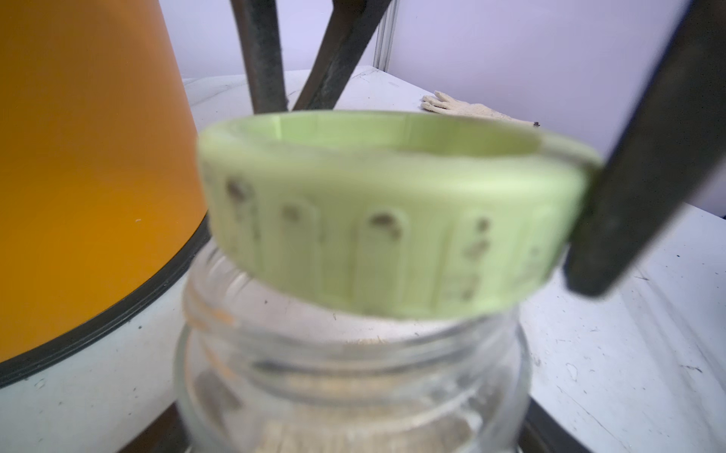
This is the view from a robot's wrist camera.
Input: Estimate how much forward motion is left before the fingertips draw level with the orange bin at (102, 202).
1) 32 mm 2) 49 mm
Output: 2) 49 mm
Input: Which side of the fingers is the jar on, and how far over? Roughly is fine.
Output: left by 7 mm
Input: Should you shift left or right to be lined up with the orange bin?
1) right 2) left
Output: 2) left
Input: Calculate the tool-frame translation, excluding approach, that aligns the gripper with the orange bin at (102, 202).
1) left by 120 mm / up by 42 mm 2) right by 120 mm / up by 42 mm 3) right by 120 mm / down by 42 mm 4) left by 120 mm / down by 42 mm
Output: 1) left by 120 mm / up by 42 mm
